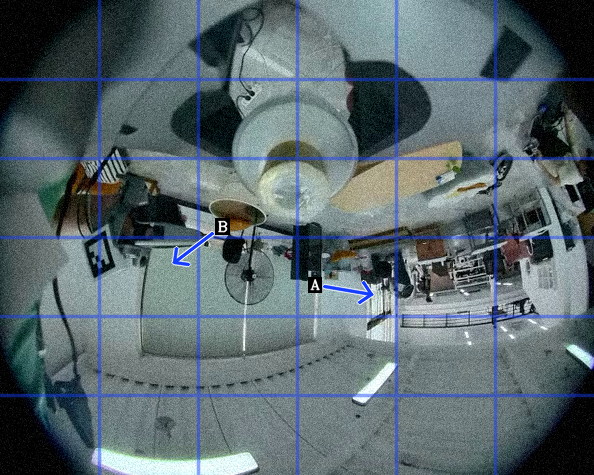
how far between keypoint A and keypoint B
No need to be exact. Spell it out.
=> six hundred eighty-four centimetres
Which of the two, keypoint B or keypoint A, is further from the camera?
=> keypoint A
